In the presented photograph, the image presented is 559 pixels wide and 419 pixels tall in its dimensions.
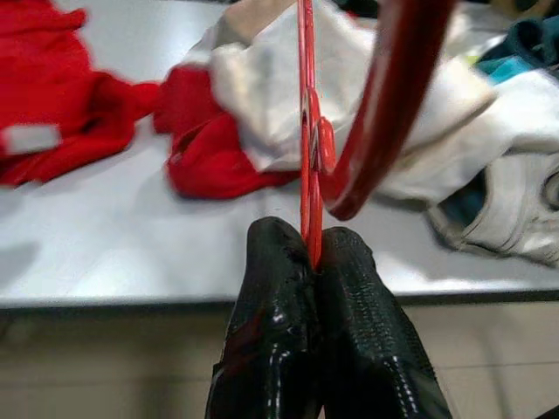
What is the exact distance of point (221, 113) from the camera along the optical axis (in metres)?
0.306

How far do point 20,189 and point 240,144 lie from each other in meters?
0.158

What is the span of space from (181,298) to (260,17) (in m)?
0.254

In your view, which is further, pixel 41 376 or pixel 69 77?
pixel 41 376

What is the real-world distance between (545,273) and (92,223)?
1.035 feet

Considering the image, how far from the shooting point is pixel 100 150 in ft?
0.882

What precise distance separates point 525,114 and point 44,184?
0.334 metres

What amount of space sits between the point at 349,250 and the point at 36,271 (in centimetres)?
19.5

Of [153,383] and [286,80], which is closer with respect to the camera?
[286,80]

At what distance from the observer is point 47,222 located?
0.221 metres

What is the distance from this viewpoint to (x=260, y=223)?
88 mm

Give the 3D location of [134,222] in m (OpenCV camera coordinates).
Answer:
(-0.097, 0.011, 0.232)

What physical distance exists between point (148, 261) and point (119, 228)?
0.035 meters

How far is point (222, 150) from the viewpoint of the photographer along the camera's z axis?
27.5 cm

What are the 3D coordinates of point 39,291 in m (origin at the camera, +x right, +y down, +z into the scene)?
(-0.130, 0.047, 0.187)

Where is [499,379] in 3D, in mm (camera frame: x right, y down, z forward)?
(572, 457, 912)

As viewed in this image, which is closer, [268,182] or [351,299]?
[351,299]

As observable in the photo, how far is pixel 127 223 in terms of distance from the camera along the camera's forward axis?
23.0 cm

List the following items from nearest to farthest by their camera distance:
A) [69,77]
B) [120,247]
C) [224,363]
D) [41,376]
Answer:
[224,363] → [120,247] → [69,77] → [41,376]

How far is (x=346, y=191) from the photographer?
61 mm

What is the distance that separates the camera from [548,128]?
242mm

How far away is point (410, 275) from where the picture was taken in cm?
23.2

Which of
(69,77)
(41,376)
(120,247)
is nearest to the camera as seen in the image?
(120,247)
